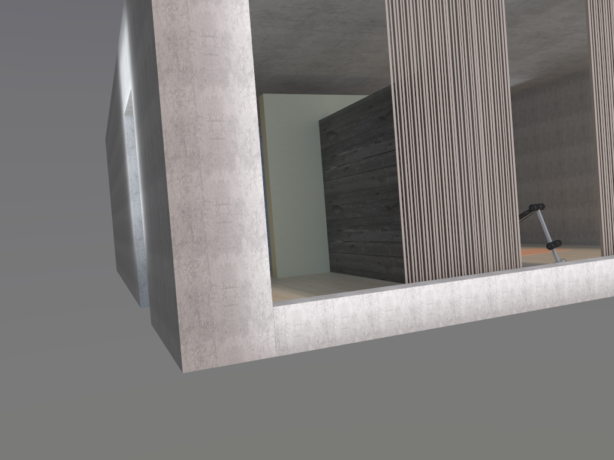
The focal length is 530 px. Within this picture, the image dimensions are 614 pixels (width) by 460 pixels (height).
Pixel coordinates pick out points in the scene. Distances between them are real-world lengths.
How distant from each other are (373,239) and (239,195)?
131 inches

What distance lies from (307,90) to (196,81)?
211 inches

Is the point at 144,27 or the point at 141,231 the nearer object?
the point at 144,27

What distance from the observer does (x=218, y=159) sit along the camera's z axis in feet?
10.4

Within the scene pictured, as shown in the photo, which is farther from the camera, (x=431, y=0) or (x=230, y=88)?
(x=431, y=0)

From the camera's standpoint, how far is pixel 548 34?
6.38 metres

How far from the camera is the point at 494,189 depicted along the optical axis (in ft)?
13.9

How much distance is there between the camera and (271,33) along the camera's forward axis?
5629 mm

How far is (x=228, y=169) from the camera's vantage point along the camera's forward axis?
3189 millimetres

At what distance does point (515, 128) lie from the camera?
9786mm

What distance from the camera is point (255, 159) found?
325 centimetres

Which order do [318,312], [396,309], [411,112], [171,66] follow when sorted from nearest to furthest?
[171,66] < [318,312] < [396,309] < [411,112]

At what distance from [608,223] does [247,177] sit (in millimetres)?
3350

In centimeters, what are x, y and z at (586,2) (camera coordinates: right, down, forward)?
(244, -199, 464)

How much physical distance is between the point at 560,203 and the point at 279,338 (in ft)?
24.0

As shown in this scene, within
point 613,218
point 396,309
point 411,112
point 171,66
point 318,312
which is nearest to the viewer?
point 171,66

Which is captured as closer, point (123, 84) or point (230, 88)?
point (230, 88)

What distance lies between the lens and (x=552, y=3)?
5388 mm

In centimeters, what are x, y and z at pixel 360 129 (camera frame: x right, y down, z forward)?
(64, -121, 639)

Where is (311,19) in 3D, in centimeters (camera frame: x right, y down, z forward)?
(4, -210, 531)

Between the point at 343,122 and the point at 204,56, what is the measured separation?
3.81m

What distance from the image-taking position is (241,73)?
3.22m

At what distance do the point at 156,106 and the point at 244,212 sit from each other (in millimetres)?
826
